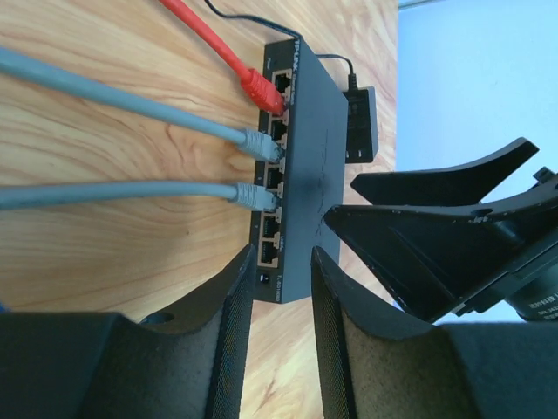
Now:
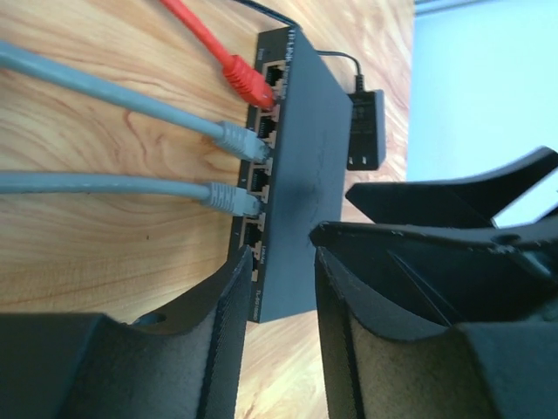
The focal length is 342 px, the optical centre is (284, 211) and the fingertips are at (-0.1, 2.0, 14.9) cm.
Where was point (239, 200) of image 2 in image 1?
[260, 197]
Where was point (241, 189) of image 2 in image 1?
[260, 187]
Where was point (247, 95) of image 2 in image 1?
[262, 103]
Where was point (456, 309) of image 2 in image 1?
[447, 273]
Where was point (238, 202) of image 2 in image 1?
[259, 199]
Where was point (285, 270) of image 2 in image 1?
[300, 256]
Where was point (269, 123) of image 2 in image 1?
[280, 126]
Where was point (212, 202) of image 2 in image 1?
[239, 200]
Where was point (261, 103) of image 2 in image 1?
[273, 109]
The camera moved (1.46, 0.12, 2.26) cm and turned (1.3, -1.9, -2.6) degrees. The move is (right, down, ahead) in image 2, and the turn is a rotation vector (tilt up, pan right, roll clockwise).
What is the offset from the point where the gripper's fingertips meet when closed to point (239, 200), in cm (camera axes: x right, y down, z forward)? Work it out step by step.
Same point in image 1: (260, 197)
Lens distortion: small
Without the rotation = (260, 197) rotated by (-1.3, 1.9, 2.6) degrees = (272, 204)
Shift in x = 272 - 239 = 33 px
Pixels from centre = 272 - 284 = -12 px
Depth = (focal length × move right - pixels from centre × move ahead) / shift = (342 × 1.46 - (-12) × 2.26) / 33 = (499.32 - (-27.12)) / 33 = 526.44 / 33 = 16.0 cm
Right of the camera = (x - centre x) × depth / focal length = (239 - 284) × 16.0 / 342 = -2.1 cm
Down from the camera = (y - centre y) × depth / focal length = (200 - 211) × 16.0 / 342 = -0.5 cm
From the fingertips = (right, down, depth) - fingertips = (-2.1, -0.5, 16.0) - (-0.1, 2.0, 14.9) = (-2.0, -2.5, 1.1) cm
Is that point where the fingertips would close? no
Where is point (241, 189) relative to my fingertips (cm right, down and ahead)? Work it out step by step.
Same point in image 1: (260, 187)
Lens distortion: small
Without the rotation = (260, 187) rotated by (-1.3, 1.9, 2.6) degrees = (272, 194)
Shift in x = 272 - 241 = 31 px
Pixels from centre = 272 - 284 = -12 px
Depth = (focal length × move right - pixels from centre × move ahead) / shift = (342 × 1.46 - (-12) × 2.26) / 31 = (499.32 - (-27.12)) / 31 = 526.44 / 31 = 17.0 cm
Right of the camera = (x - centre x) × depth / focal length = (241 - 284) × 17.0 / 342 = -2.1 cm
Down from the camera = (y - centre y) × depth / focal length = (189 - 211) × 17.0 / 342 = -1.1 cm
From the fingertips = (right, down, depth) - fingertips = (-2.1, -1.1, 17.0) - (-0.1, 2.0, 14.9) = (-2.0, -3.1, 2.1) cm
Is that point where the fingertips would close? no
